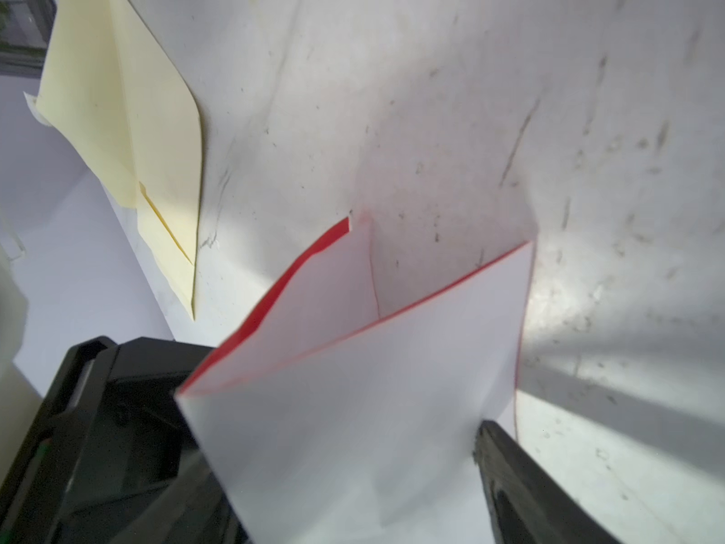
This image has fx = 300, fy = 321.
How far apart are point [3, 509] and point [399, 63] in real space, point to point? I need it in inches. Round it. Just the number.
7
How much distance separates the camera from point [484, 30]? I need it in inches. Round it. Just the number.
3
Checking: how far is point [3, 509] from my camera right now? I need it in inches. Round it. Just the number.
4
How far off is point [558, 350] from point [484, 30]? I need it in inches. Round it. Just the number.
3
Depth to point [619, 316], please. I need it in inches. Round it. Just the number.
3
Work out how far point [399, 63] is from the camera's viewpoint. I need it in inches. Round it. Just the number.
3
